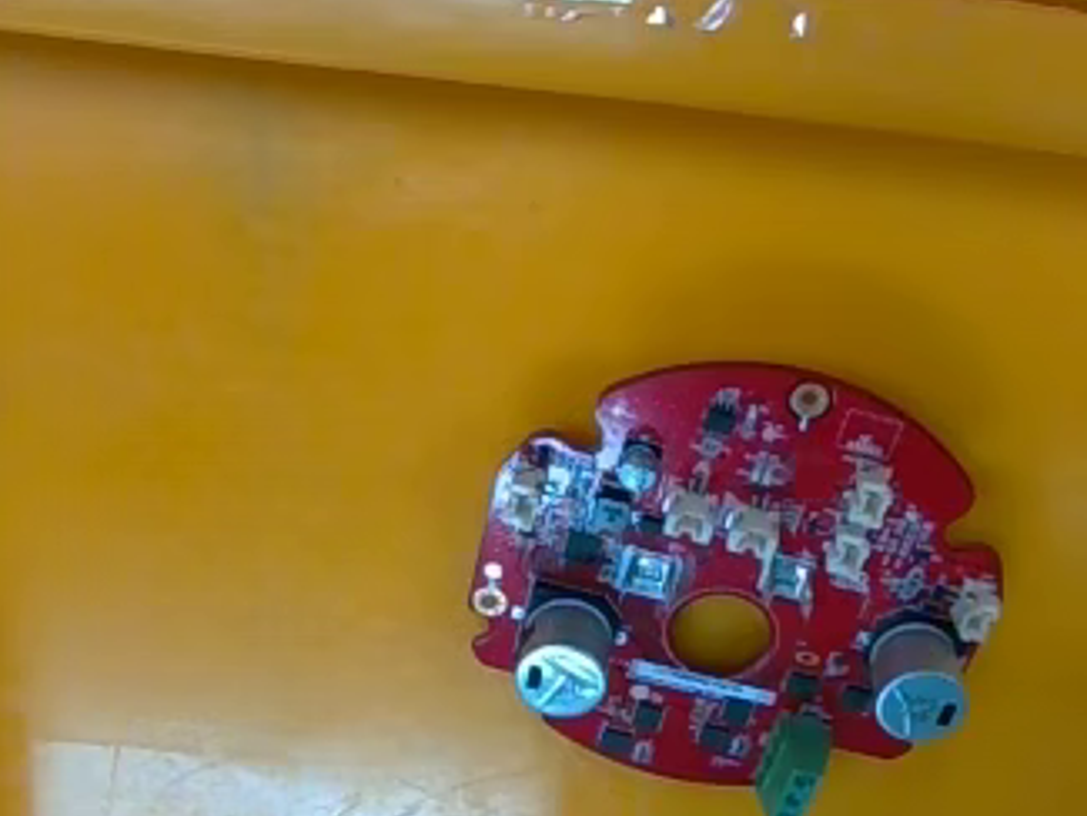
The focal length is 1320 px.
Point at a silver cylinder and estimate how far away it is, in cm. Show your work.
Position in the image: (914, 683)
Endpoints: (913, 623), (922, 739)
Apparent size = sqrt((922 - 913)^2 + (739 - 623)^2) = 116 px
True size: about 2.1 cm
Distance = focal length * true size / apparent size = 1320 * 2.1 / 116 = 23.9 cm
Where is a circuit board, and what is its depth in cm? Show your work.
Position in the image: (831, 513)
Endpoints: (476, 573), (998, 573)
Apparent size = 998 - 476 = 522 px
True size: about 9.2 cm
Distance = focal length * true size / apparent size = 1320 * 9.2 / 522 = 23.3 cm
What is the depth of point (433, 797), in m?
0.264
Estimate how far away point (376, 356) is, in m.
0.223
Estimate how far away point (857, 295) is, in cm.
22.0
